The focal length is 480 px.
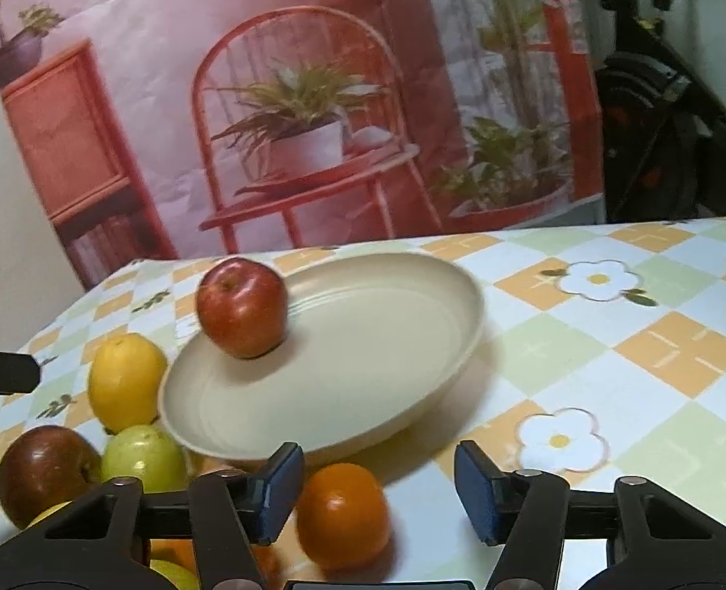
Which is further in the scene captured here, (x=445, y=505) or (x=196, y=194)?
(x=196, y=194)

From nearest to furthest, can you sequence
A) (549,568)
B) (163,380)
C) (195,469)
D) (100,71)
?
(549,568)
(195,469)
(163,380)
(100,71)

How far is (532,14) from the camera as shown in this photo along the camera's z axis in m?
0.906

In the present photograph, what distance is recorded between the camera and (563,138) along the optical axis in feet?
3.421

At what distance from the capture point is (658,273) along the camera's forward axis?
0.270m

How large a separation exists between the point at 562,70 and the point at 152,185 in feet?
3.049

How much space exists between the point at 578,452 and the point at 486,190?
37.03 inches

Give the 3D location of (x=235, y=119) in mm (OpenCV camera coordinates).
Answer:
(-238, -331, 834)

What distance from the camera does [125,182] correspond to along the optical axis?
0.804 m

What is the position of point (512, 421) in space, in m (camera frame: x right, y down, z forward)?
(0.068, 0.056, 0.203)

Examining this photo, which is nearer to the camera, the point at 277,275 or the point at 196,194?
the point at 277,275

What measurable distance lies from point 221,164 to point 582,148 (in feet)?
2.767

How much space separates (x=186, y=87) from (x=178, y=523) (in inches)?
34.17

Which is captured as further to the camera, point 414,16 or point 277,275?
point 414,16

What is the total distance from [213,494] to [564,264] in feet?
0.959

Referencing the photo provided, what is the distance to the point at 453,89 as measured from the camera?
0.937m

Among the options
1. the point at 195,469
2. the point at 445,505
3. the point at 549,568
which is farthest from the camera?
the point at 195,469

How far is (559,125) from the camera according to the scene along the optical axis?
1029 mm

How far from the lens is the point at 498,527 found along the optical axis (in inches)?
3.60

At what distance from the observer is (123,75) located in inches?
28.75

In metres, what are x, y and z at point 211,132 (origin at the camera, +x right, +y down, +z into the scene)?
(-0.281, -0.306, 0.828)

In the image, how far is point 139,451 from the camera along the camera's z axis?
0.194m

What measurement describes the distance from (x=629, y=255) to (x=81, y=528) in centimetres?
34.1
